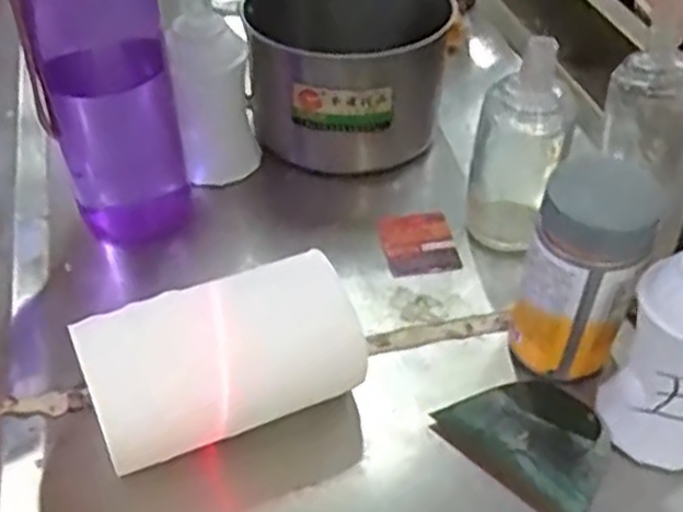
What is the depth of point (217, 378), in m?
0.377
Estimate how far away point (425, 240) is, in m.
0.508
